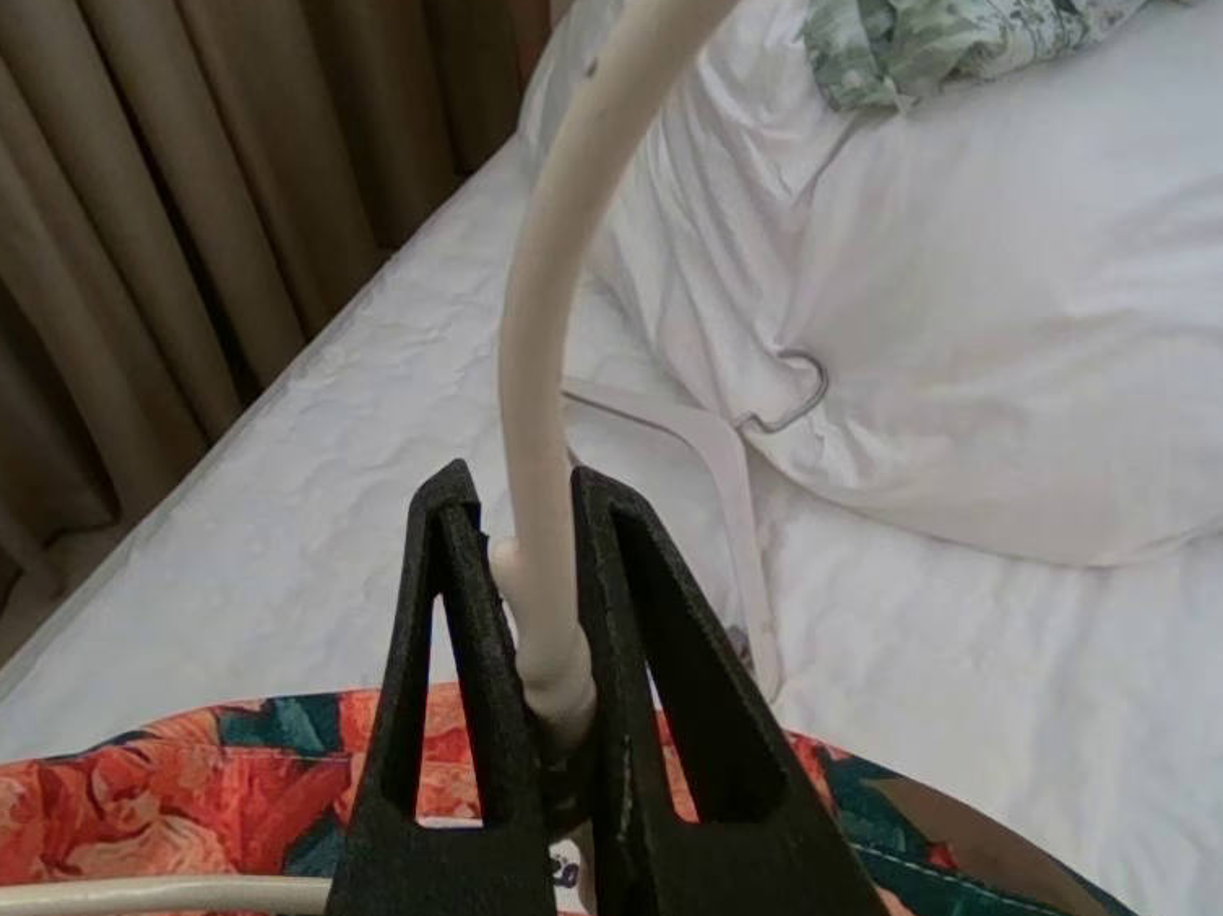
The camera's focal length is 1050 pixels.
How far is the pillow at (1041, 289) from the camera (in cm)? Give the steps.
True span ≈ 39.2 cm
Edge pixels: (1041, 67), (1041, 557)
Span in the image = 557 − 67 = 490 px
Distance from the camera = focal length × true span / span in the image = 1050 × 39.2 / 490 = 84.0 cm
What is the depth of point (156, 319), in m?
1.68
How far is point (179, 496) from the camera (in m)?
1.13
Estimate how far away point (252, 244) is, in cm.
171.7
